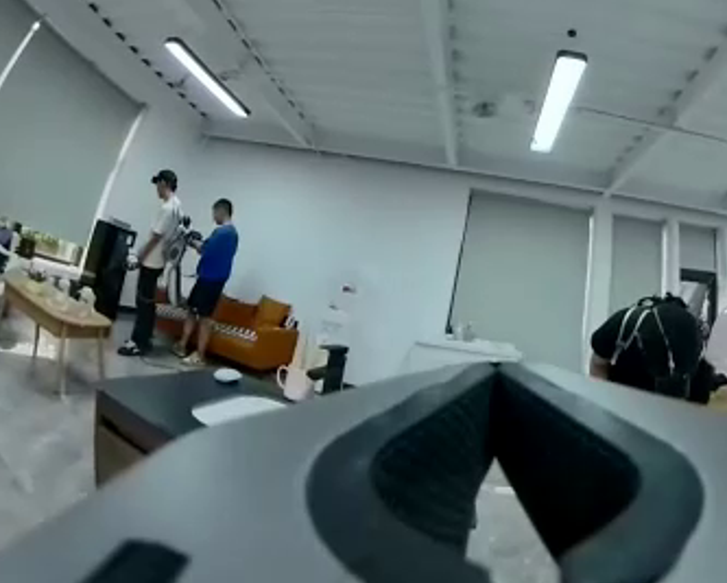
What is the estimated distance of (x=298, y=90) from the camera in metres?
3.030

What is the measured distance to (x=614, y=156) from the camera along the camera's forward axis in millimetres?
2402

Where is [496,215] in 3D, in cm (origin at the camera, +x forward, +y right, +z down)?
(346.8, 149.5, -85.0)

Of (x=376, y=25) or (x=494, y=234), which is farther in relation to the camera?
(x=494, y=234)

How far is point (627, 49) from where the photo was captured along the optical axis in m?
1.172

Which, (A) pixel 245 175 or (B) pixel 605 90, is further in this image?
(A) pixel 245 175

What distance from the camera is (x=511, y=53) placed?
5.391 ft

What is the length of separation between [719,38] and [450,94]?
1.963 metres

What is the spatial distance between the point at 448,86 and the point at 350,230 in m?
2.107

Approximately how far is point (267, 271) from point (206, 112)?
7.920 ft

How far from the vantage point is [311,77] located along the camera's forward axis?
107.67 inches

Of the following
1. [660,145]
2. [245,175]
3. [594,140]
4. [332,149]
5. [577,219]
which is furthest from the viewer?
[245,175]

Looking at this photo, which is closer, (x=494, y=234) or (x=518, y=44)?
(x=518, y=44)

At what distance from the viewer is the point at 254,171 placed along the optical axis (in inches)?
168.84

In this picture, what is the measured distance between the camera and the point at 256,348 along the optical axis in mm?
3348

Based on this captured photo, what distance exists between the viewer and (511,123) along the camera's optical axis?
8.179 feet

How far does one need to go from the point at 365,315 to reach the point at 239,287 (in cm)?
161.6

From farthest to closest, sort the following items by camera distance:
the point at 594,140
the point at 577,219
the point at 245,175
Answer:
1. the point at 245,175
2. the point at 577,219
3. the point at 594,140

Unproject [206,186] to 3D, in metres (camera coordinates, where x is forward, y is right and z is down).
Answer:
(4.468, -2.209, -1.301)

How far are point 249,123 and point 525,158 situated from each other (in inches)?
143.05

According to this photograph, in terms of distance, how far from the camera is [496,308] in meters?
3.418

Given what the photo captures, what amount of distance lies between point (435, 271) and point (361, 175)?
4.826 ft

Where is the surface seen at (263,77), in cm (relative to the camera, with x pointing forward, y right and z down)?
(283.1, -109.9, -193.5)
